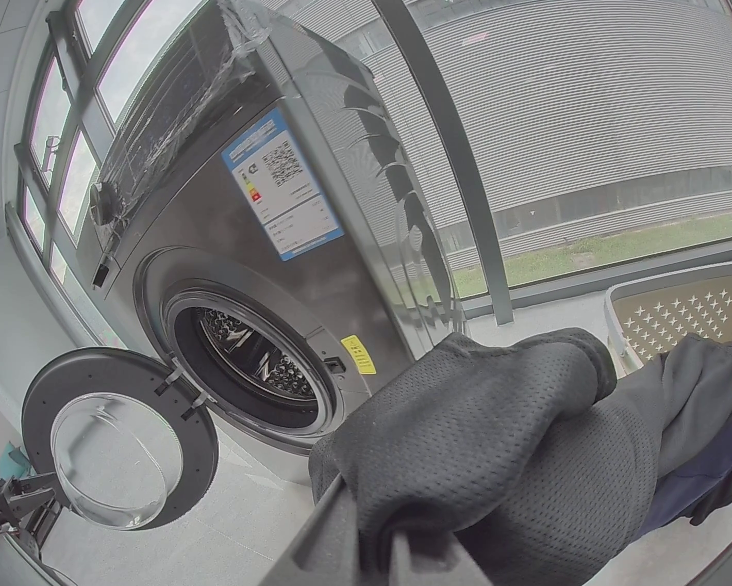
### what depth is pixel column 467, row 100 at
73.1 cm

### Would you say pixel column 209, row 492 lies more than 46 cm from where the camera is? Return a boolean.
true

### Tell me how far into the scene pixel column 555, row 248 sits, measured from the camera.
87.0 cm

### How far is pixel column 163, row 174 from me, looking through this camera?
21.8 cm

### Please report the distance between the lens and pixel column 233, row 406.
48.1 cm

